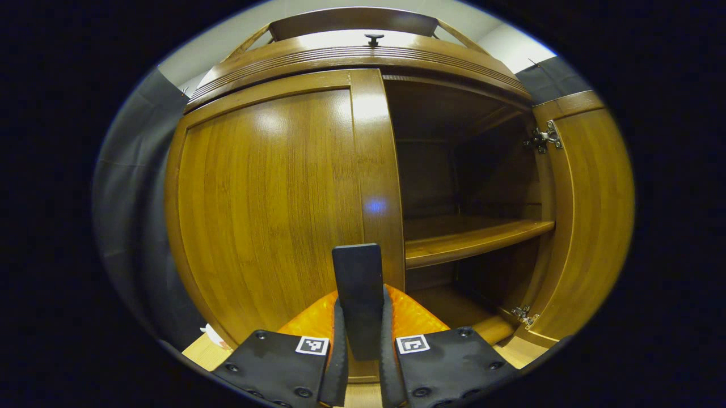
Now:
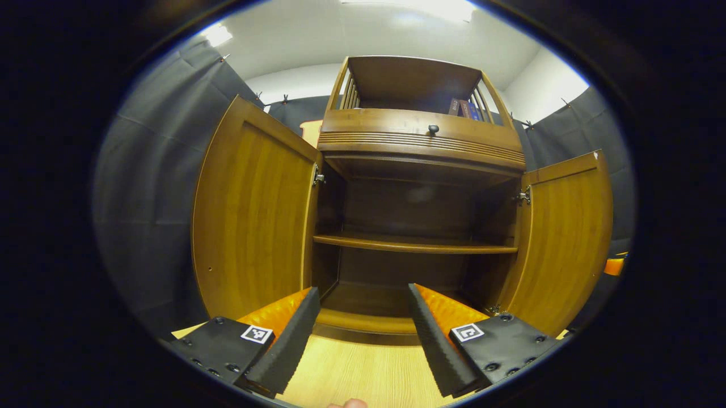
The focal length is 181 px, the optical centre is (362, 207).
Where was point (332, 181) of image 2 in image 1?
hidden
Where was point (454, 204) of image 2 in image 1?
[426, 170]
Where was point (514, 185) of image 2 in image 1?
[523, 124]
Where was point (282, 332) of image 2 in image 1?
on the gripper
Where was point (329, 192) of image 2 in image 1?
hidden
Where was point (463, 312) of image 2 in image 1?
on the gripper
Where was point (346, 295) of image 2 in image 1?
hidden
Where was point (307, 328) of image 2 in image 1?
on the gripper
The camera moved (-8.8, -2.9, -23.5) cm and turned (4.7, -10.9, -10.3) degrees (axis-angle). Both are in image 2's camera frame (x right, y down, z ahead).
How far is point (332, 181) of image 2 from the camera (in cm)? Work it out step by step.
Match in image 1: hidden, so can't triangulate
Depth by eye: about 56.3 cm
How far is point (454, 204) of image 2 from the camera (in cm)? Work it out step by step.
Match in image 1: (426, 170)
Lens distortion: too large to triangulate
Depth by eye: about 72.5 cm
